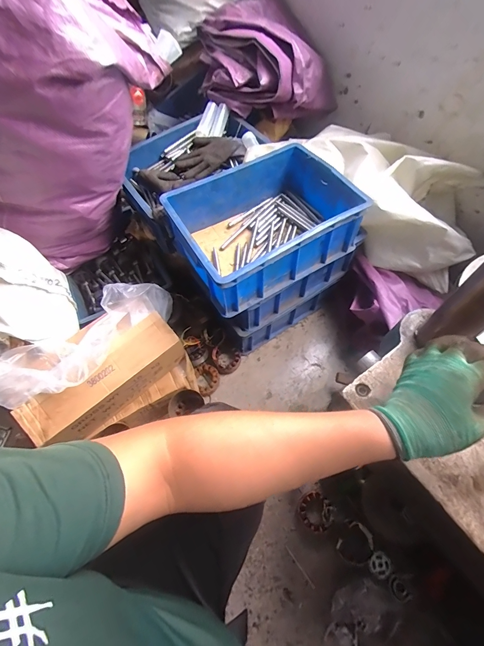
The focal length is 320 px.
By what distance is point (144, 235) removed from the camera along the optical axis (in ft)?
3.138

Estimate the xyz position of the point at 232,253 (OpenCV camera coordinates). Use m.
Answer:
(-0.024, -0.181, 0.823)

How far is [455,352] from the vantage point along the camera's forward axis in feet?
1.210

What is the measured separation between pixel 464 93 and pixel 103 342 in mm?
1075

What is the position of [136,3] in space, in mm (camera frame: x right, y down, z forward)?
(-366, -1105, 1100)

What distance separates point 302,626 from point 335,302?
81.6 cm

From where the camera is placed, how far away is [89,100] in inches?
23.49

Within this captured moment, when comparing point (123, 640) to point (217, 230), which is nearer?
point (123, 640)

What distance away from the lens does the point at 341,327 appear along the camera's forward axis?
1032 mm

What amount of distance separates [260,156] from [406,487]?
2.762 ft

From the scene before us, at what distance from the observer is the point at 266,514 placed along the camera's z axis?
792 mm

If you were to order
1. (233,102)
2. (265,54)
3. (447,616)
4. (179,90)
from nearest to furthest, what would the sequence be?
(447,616)
(265,54)
(233,102)
(179,90)

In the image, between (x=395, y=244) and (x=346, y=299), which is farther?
(x=346, y=299)

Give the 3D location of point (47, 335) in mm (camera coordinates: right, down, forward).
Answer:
(-481, 31, 787)

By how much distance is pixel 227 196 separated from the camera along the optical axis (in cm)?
82.3

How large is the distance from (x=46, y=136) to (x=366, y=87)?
0.913 m

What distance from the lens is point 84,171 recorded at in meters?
0.686

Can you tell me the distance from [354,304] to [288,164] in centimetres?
42.2

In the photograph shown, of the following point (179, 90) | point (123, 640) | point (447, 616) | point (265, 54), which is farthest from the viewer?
point (179, 90)

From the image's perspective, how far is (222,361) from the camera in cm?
99.6

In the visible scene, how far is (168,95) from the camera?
3.658 feet

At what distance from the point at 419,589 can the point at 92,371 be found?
848 millimetres

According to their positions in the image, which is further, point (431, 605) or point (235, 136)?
point (235, 136)
